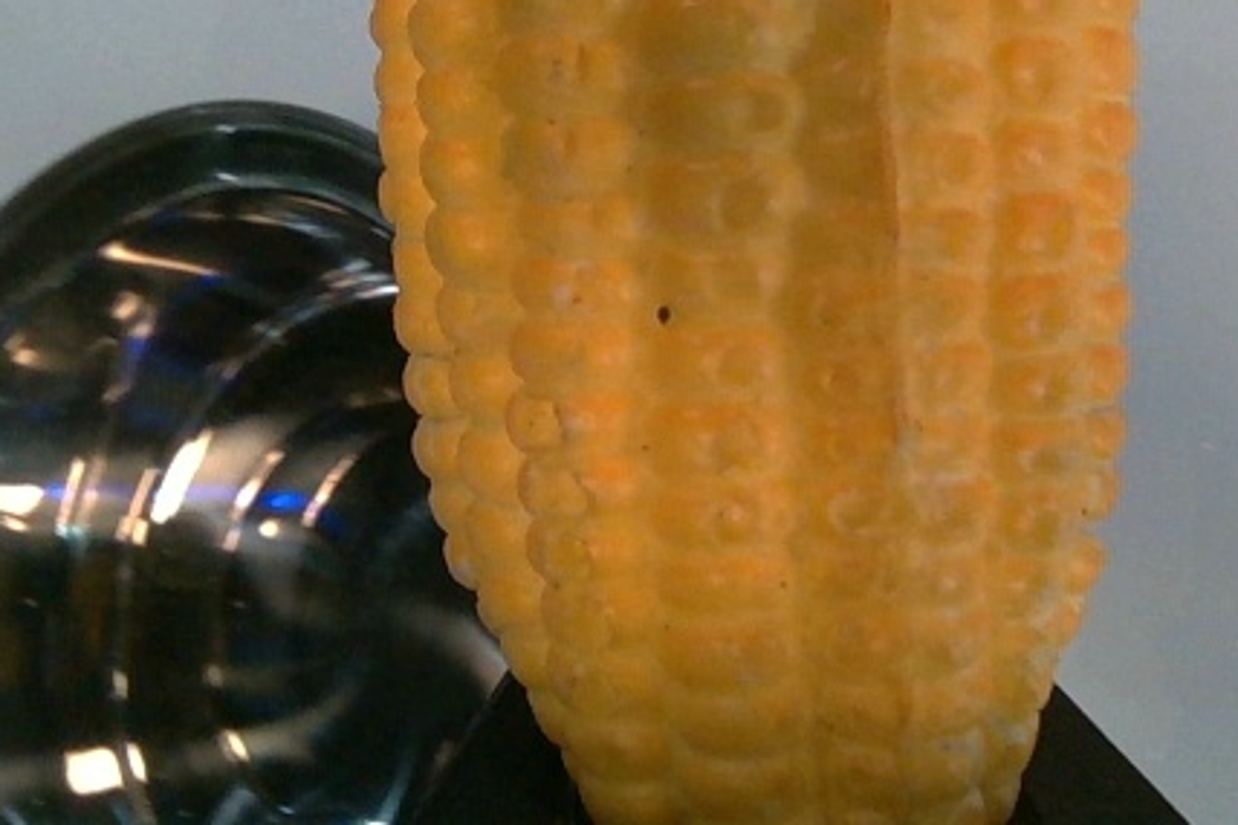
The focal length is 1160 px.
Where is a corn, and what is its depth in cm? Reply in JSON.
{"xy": [753, 288], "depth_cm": 6.2}
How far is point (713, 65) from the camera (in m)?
0.061
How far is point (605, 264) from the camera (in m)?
0.063
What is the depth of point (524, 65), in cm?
6.3
